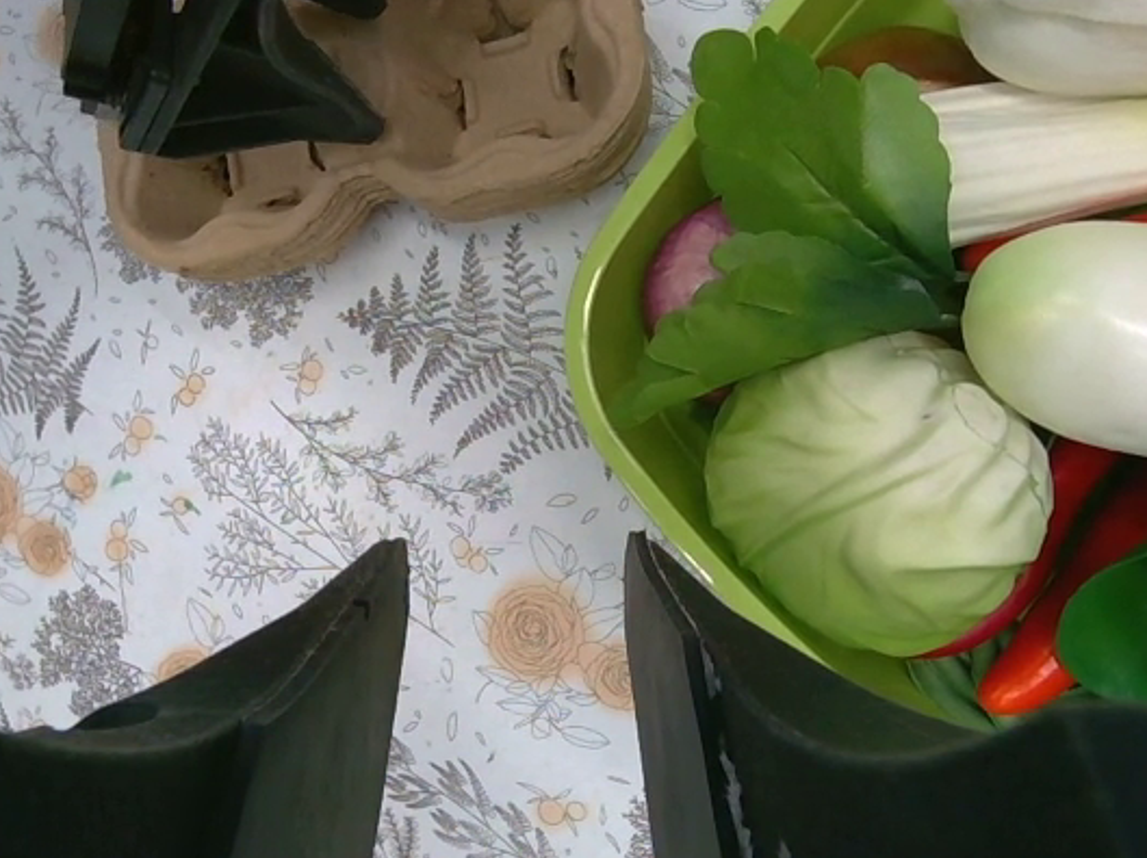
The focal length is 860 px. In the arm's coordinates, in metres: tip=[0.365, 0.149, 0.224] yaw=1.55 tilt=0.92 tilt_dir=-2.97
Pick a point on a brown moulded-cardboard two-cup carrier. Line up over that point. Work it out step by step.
Brown moulded-cardboard two-cup carrier: pixel (501, 66)
Where the gripper would land: (640, 508)
Gap right in the picture ~ -0.052 m
Gap up in the picture ~ 0.175 m
Picture right, in the arm's axes = (cos(yaw), sin(yaw)) = (cos(1.55), sin(1.55)) = (0.021, 1.000)
Picture up, in the arm's axes = (-sin(yaw), cos(yaw)) = (-1.000, 0.021)
Move = gap right * picture right + gap up * picture up = -0.052 * (0.021, 1.000) + 0.175 * (-1.000, 0.021) = (-0.176, -0.048) m
New position = tip + move = (0.365, 0.149) + (-0.176, -0.048) = (0.189, 0.101) m
Distance to move = sqrt((-0.176)**2 + (-0.048)**2) = 0.182 m
Lined up before the move (within 0.02 m)? 0.182 >= 0.02, so no
